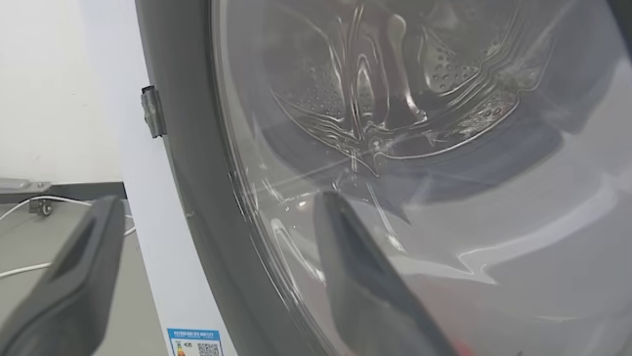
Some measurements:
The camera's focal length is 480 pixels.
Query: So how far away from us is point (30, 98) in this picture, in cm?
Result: 103.4
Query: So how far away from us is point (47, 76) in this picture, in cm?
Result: 101.0
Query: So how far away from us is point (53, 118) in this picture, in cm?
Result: 106.3
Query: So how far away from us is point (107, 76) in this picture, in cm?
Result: 42.6
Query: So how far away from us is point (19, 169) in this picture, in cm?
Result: 113.2
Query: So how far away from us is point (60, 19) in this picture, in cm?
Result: 94.6
